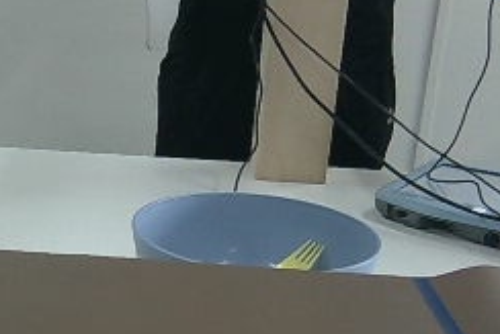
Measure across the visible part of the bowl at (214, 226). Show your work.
Actual size ≈ 19.5 cm
Edges: (133, 222), (377, 238)
Size in the image = √((377 − 133)² + (238 − 222)²) = 245 px
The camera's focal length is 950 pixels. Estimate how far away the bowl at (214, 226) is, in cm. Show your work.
Depth = focal length × actual size ÷ size in the image = 950 × 19.5 ÷ 245 = 75.6 cm
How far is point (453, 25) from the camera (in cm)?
245.0
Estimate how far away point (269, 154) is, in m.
1.236
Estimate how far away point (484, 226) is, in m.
1.028
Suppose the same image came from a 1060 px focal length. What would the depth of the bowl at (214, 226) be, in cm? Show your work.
Depth = focal length × actual size ÷ size in the image = 1060 × 19.5 ÷ 245 = 84.4 cm
